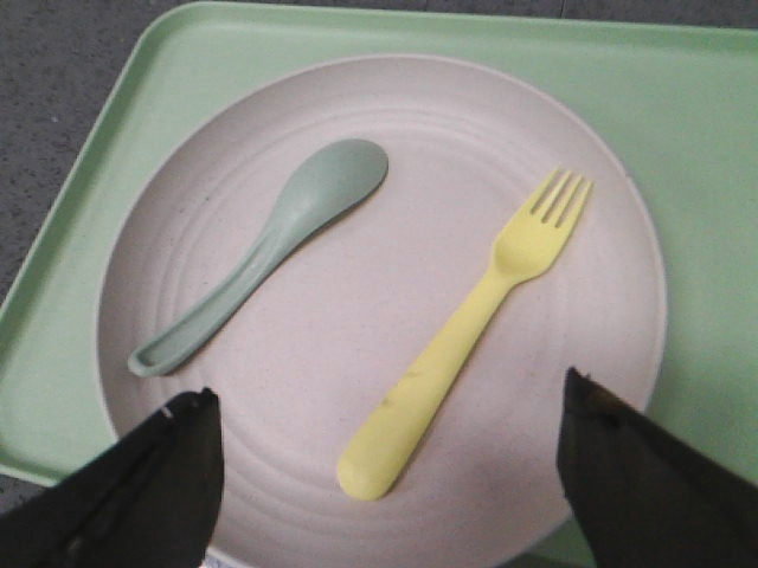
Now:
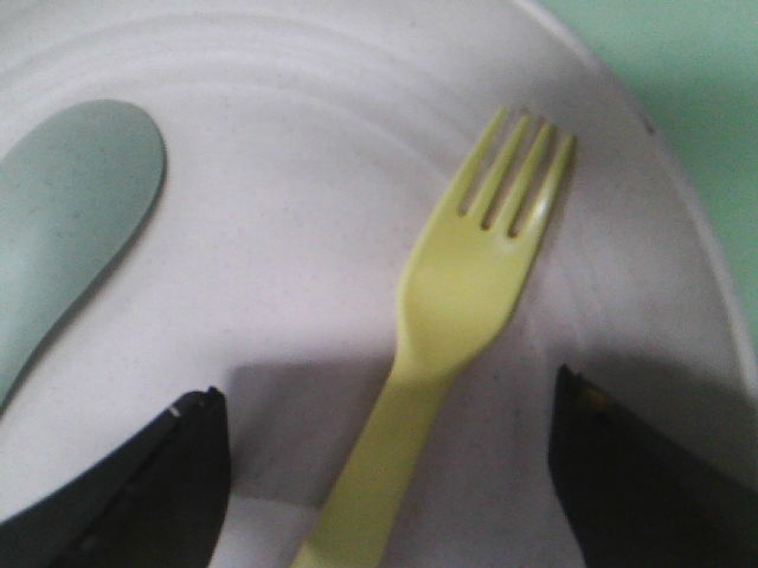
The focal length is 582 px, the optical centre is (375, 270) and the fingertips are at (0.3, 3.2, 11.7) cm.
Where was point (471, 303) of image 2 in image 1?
[531, 253]
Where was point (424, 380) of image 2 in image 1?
[500, 283]
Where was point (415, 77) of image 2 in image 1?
[519, 151]
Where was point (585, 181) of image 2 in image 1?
[597, 204]
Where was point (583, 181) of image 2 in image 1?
[596, 204]
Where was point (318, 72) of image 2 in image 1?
[470, 143]
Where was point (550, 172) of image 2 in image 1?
[579, 199]
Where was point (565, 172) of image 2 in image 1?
[587, 199]
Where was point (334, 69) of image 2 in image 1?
[479, 142]
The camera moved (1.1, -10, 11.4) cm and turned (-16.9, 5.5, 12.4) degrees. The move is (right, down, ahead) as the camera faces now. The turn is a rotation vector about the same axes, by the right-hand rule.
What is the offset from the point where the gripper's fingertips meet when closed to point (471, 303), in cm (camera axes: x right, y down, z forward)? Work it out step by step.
Match in image 1: (531, 253)
Lens distortion: small
With the camera's turn undone = (531, 253) rotated by (16.9, -5.5, -12.4) degrees = (454, 49)
Shift in y = 49 - 303 = -254 px
Pixels from centre = 49 - 270 = -221 px
Depth = (focal length * move down - pixels from centre * move ahead) / shift = (582 * (-10) - (-221) * 11.4) / (-254) = (-5820 - (-2519.4)) / (-254) = -3300.6 / (-254) = 13.0 cm
Right of the camera = (x - centre x) * depth / focal length = (471 - 375) * 13.0 / 582 = 2.1 cm
Down from the camera = (y - centre y) * depth / focal length = (303 - 270) * 13.0 / 582 = 0.7 cm
From the fingertips = (right, down, depth) - fingertips = (2.1, 0.7, 13.0) - (0.3, 3.2, 11.7) = (1.8, -2.5, 1.3) cm
Between the fingers? no
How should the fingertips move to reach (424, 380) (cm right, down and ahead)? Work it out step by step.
Match in image 1: (500, 283)
Lens distortion: small
With the camera's turn undone = (500, 283) rotated by (16.9, -5.5, -12.4) degrees = (428, 87)
Shift in y = 87 - 380 = -293 px
Pixels from centre = 87 - 270 = -183 px
Depth = (focal length * move down - pixels from centre * move ahead) / shift = (582 * (-10) - (-183) * 11.4) / (-293) = (-5820 - (-2086.2)) / (-293) = -3733.8 / (-293) = 12.7 cm
Right of the camera = (x - centre x) * depth / focal length = (424 - 375) * 12.7 / 582 = 1.1 cm
Down from the camera = (y - centre y) * depth / focal length = (380 - 270) * 12.7 / 582 = 2.4 cm
From the fingertips = (right, down, depth) - fingertips = (1.1, 2.4, 12.7) - (0.3, 3.2, 11.7) = (0.8, -0.8, 1.0) cm
Between the fingers? maybe
